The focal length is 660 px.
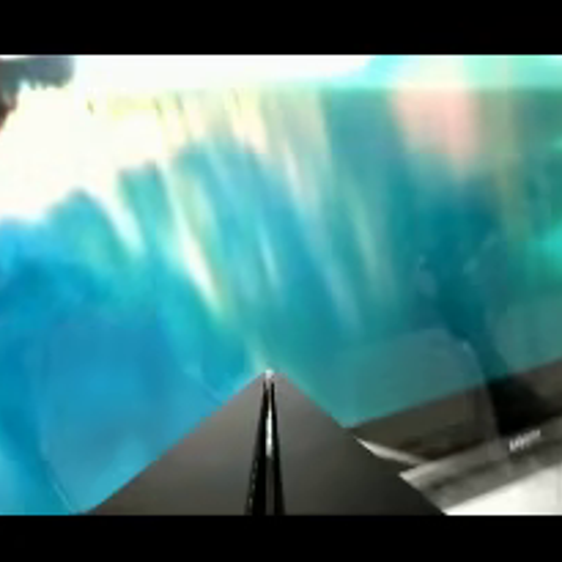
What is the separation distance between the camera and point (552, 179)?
0.435 meters

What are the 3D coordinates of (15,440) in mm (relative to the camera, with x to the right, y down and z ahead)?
(-134, 80, 326)

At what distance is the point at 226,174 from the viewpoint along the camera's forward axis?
35.1 centimetres

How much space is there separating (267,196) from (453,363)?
16.8 centimetres

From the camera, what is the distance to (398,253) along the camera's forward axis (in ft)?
1.309

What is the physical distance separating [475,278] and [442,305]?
0.029 metres

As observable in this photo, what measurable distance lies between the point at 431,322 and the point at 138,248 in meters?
0.190

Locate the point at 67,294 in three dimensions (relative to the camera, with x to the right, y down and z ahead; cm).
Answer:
(-10.6, 0.7, 32.5)

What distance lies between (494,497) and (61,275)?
12.59 inches

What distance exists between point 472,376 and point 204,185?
8.61 inches

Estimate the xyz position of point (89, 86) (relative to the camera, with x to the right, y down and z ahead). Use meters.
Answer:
(-0.092, -0.094, 0.318)

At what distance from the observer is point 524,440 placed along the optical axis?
45.9 cm

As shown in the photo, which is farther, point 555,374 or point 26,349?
point 555,374

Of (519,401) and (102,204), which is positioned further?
(519,401)

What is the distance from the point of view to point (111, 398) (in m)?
0.341

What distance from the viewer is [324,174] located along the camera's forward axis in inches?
14.84

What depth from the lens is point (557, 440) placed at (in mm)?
471

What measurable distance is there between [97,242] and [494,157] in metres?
0.248

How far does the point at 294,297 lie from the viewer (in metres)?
0.375

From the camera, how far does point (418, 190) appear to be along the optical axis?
39.8cm
